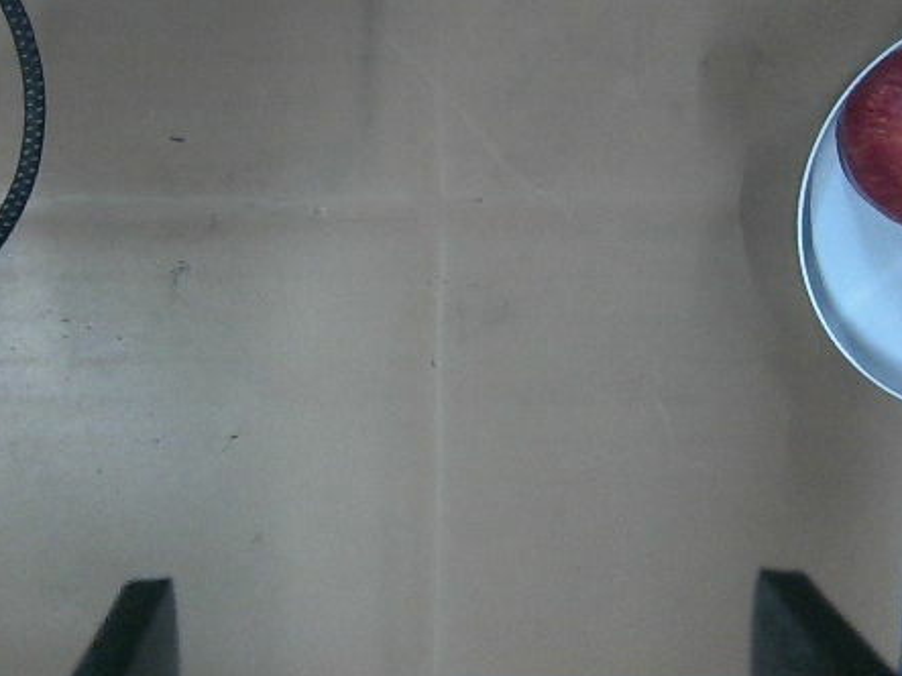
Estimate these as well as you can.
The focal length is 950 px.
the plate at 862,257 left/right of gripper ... right
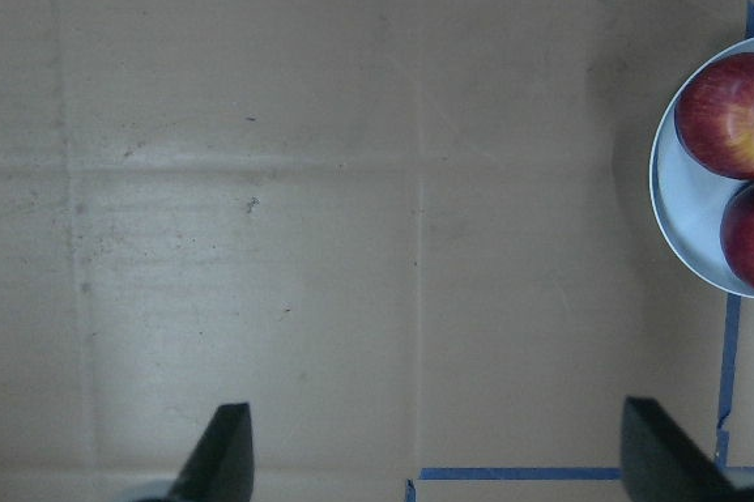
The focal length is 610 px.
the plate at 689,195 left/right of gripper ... right
